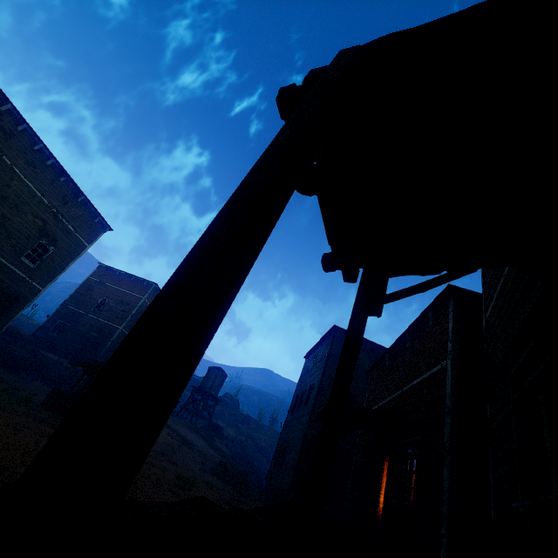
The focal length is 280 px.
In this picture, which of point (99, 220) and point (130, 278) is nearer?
point (99, 220)

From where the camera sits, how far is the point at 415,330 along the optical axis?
9969 mm

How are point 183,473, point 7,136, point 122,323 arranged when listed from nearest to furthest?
point 183,473
point 7,136
point 122,323

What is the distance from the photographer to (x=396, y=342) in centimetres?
1112

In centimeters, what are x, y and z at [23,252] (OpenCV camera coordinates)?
(-1511, -158, 1653)

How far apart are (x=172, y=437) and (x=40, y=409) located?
12671 mm

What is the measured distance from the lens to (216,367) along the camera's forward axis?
3397 centimetres

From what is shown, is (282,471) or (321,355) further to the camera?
(321,355)

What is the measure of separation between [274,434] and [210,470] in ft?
110

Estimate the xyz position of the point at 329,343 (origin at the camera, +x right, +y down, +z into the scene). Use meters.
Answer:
(3.63, 4.70, 20.19)

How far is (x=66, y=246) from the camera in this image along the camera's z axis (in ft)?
61.3

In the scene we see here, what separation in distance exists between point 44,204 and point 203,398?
23.7 metres

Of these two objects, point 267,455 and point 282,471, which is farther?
point 267,455

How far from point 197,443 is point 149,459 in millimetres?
15347

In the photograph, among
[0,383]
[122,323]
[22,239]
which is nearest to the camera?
[0,383]

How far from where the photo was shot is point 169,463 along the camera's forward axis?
39.9ft

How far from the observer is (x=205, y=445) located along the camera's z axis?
2491 centimetres

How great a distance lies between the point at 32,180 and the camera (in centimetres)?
1620

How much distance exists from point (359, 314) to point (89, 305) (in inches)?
1408

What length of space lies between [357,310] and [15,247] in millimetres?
20749

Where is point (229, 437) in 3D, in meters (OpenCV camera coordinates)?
(-6.58, 21.15, 37.28)

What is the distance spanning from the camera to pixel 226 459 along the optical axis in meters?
24.9

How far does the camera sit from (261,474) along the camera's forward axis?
102ft
